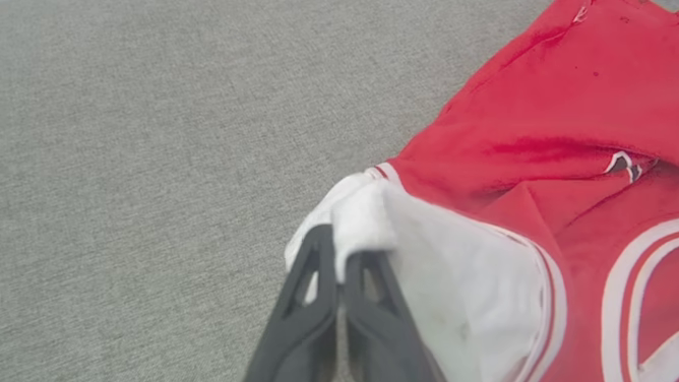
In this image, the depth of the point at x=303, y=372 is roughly 70 millimetres.
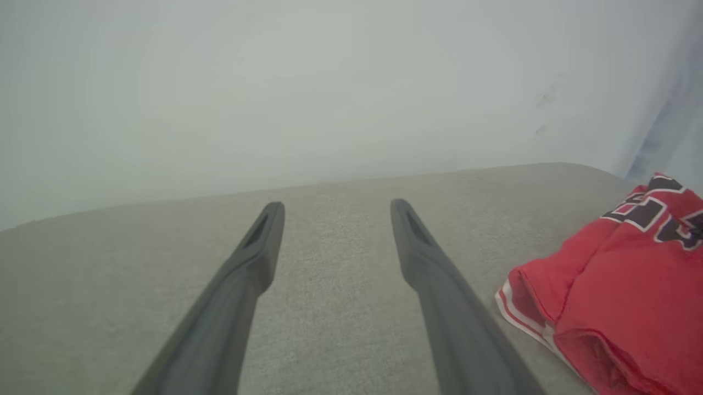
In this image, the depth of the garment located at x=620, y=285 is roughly 186 millimetres.
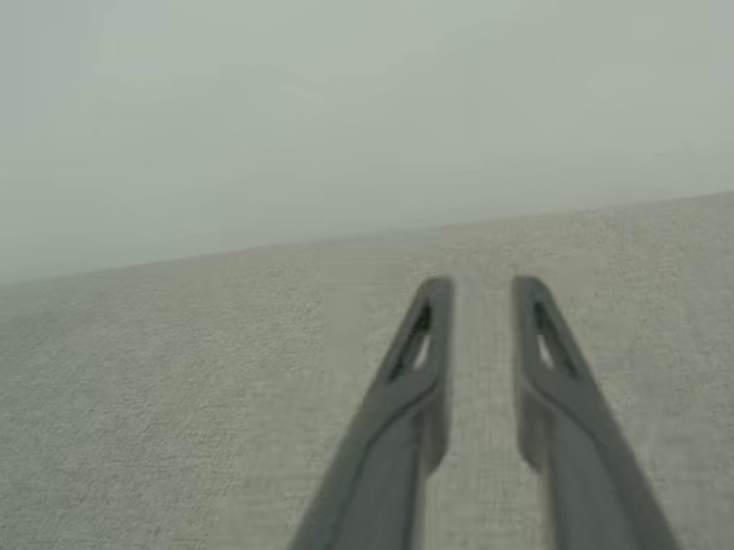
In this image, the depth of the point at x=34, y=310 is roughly 506 millimetres.
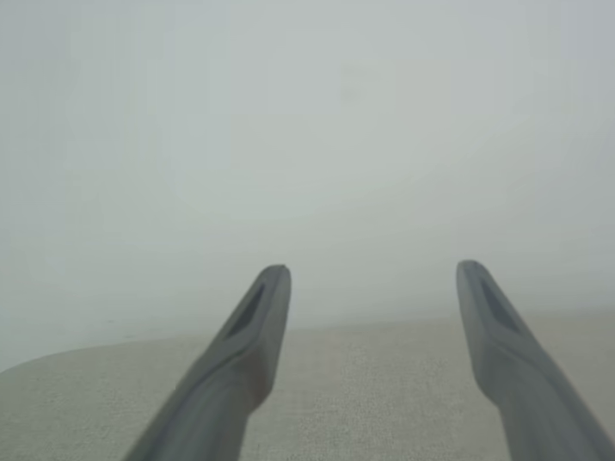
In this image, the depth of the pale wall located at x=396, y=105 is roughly 556 millimetres.
